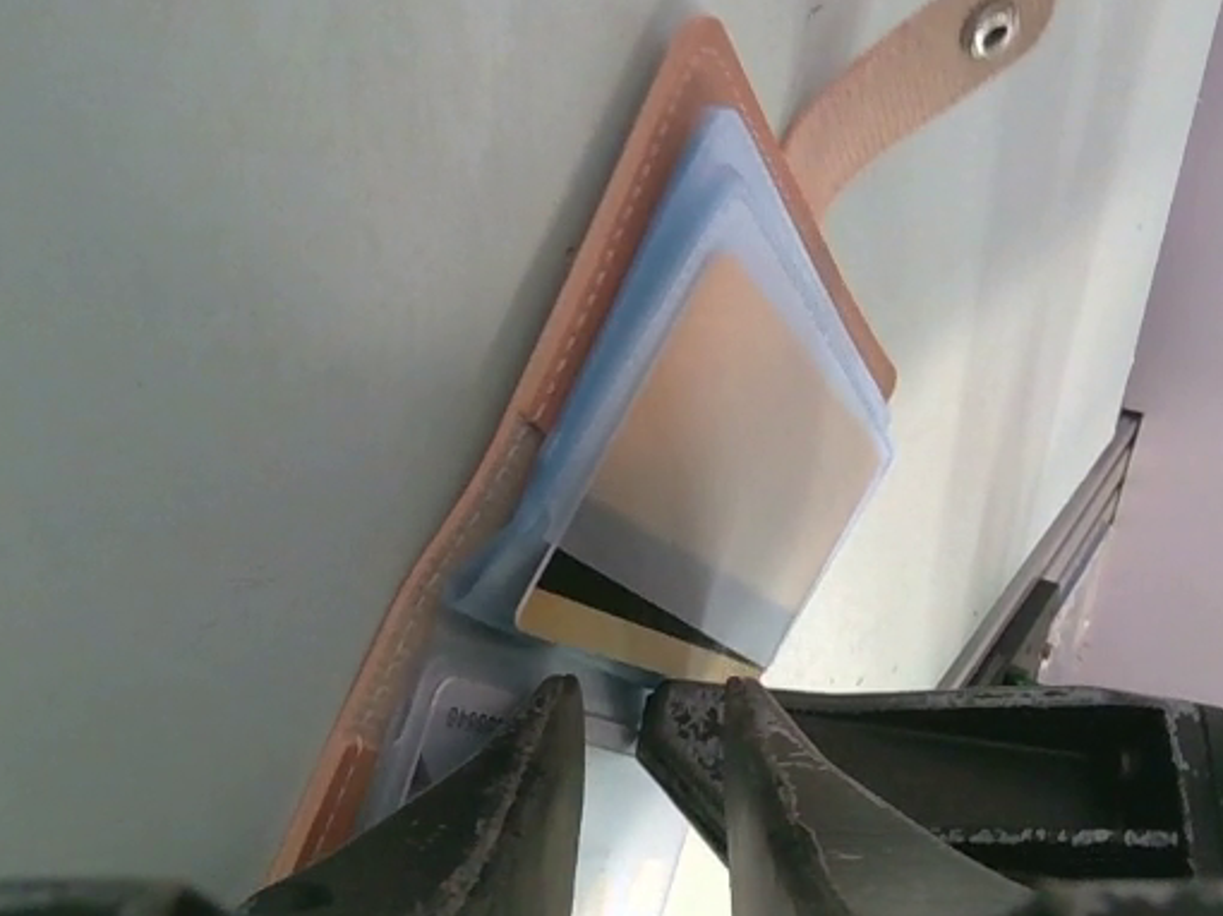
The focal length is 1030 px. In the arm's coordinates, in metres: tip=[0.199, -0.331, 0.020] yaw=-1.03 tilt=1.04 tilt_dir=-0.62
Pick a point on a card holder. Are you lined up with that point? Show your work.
Card holder: pixel (895, 97)
Spot straight below the gripper: (560, 663)
Gap right in the image ≈ 0.097 m
Gap up in the image ≈ 0.071 m
Image right, in the arm's axes = (cos(yaw), sin(yaw)) = (cos(-1.03), sin(-1.03)) = (0.515, -0.857)
Image up, in the arm's axes = (-sin(yaw), cos(yaw)) = (0.857, 0.515)
Move = gap right × image right + gap up × image up = 0.097 × (0.515, -0.857) + 0.071 × (0.857, 0.515) = (0.111, -0.047) m
Goal = tip + move = (0.199, -0.331) + (0.111, -0.047) = (0.310, -0.378) m
Distance to move = √(0.111² + (-0.047)²) = 0.121 m
Lined up (within 0.02 m)? 0.121 ≥ 0.02, so no
